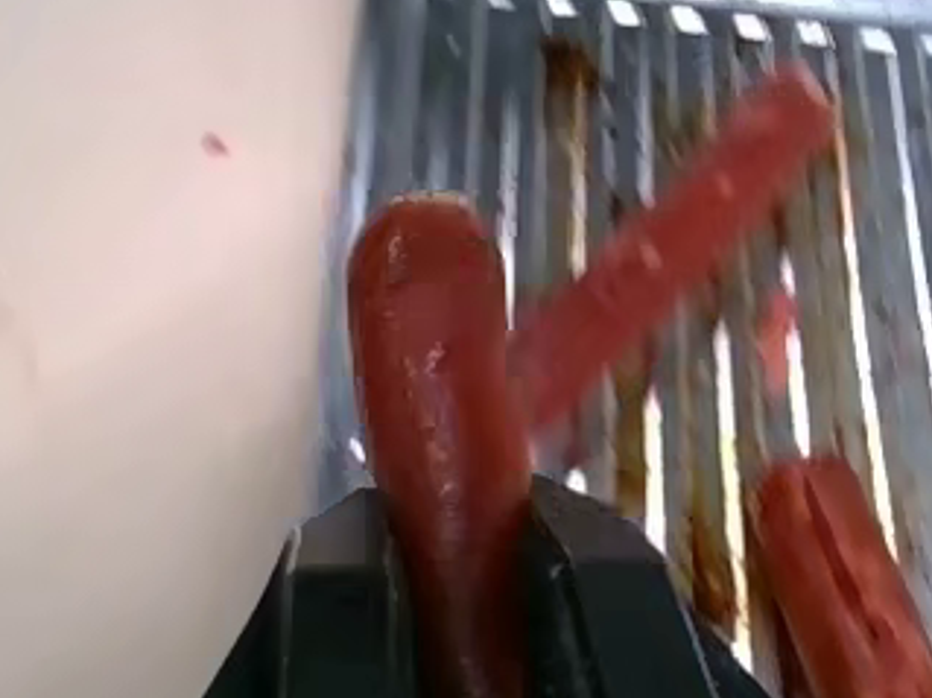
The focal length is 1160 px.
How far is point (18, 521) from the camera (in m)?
0.176
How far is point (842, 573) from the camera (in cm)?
16.3
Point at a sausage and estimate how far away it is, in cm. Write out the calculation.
Position in the image: (661, 255)
Opposite edges: (631, 213), (703, 286)
Size in pixels = √((703 - 631)² + (286 - 213)²) = 103 px
Actual size ≈ 1.7 cm
Depth = focal length × actual size / size in pixels = 1160 × 1.7 / 103 = 19.1 cm
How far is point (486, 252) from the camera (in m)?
0.089
